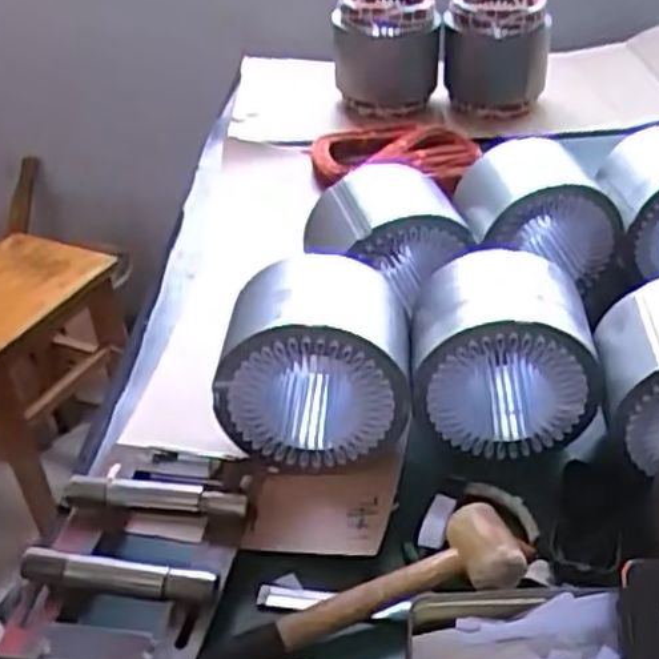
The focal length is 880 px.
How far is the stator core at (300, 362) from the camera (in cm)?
74.0
